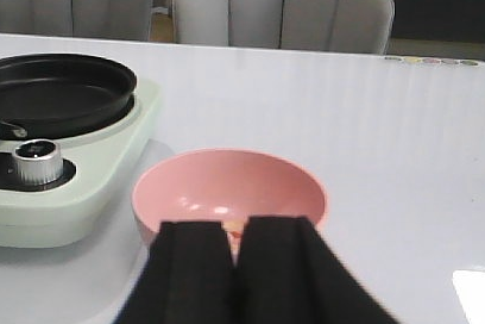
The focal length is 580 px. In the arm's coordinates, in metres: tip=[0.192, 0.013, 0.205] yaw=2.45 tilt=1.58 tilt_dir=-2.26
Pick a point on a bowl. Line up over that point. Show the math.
Bowl: at (215, 185)
Going straight down, the gripper lands at: (236, 264)
Error right in the picture ≈ -0.010 m
Error up in the picture ≈ 0.293 m
Picture right, in the arm's axes = (cos(yaw), sin(yaw)) = (cos(2.45), sin(2.45)) = (-0.770, 0.638)
Picture up, in the arm's axes = (-sin(yaw), cos(yaw)) = (-0.638, -0.770)
Move = error right × picture right + error up × picture up = -0.010 × (-0.770, 0.638) + 0.293 × (-0.638, -0.770) = (-0.179, -0.232) m
Target = tip + move = (0.192, 0.013) + (-0.179, -0.232) = (0.013, -0.219) m
Length of the move = √((-0.179)² + (-0.232)²) = 0.293 m
Lined up to begin with (within 0.02 m)? 0.293 ≥ 0.02, so no
